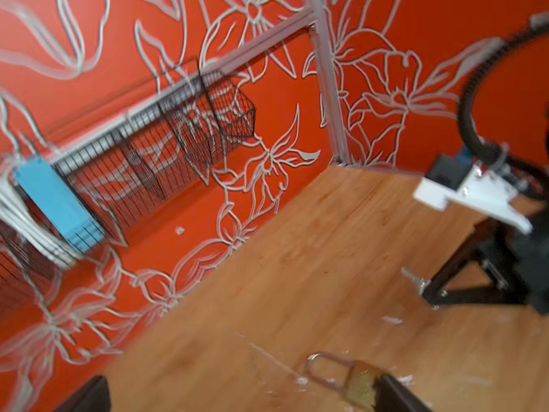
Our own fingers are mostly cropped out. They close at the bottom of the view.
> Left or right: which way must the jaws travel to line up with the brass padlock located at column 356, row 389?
right
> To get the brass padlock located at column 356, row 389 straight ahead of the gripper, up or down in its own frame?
down
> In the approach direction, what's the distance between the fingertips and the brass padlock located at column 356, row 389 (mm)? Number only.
196
